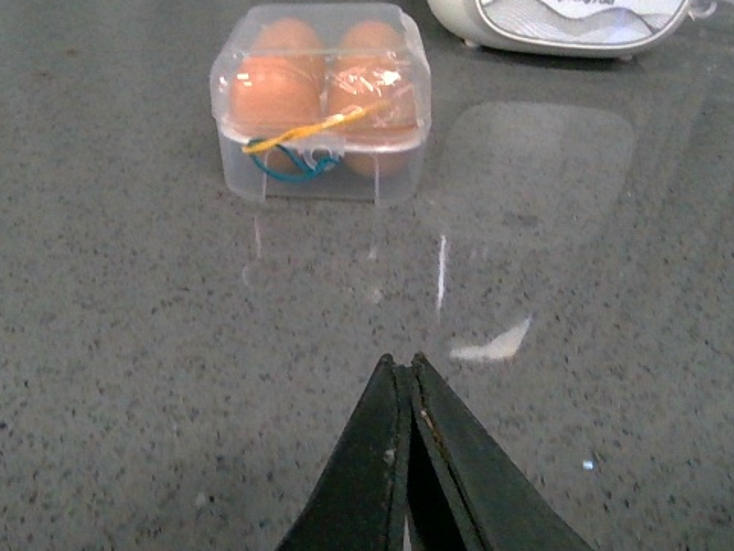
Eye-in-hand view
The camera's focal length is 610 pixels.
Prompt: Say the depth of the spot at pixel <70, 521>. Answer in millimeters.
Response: 156 millimeters

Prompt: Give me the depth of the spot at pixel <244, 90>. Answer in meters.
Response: 0.255 meters

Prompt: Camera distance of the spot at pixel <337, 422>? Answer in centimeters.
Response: 18.8 centimeters

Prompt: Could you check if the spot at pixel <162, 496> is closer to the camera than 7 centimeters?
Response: No

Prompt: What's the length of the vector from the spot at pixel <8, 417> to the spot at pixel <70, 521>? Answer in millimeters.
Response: 43 millimeters

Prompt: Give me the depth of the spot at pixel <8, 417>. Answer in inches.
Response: 7.0 inches

